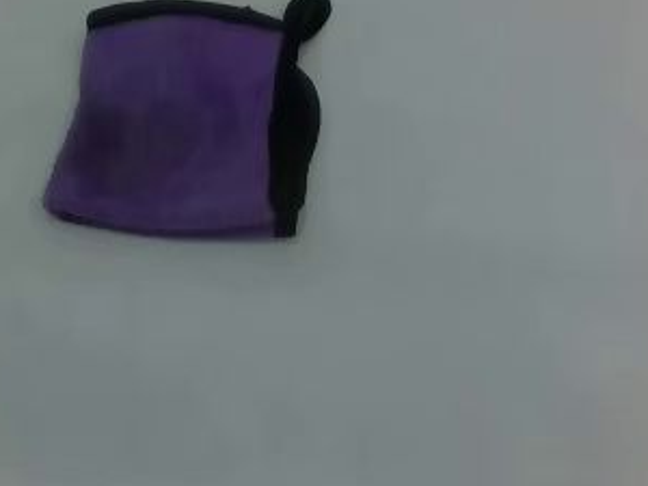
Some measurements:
> camera to the spot at (156, 428) distance pls
(in centimeters)
51.6
> camera to the spot at (439, 376) distance pls
(in centimeters)
53.5
> camera to the spot at (150, 260) distance pls
(in centimeters)
55.7
> camera to the spot at (249, 238) distance pls
(in centimeters)
56.7
> camera to the spot at (562, 443) distance pls
(in centimeters)
52.3
> camera to the spot at (156, 266) distance pls
(in centimeters)
55.6
> At what distance from the camera does the spot at (61, 191) appear, in centimeters?
57.1
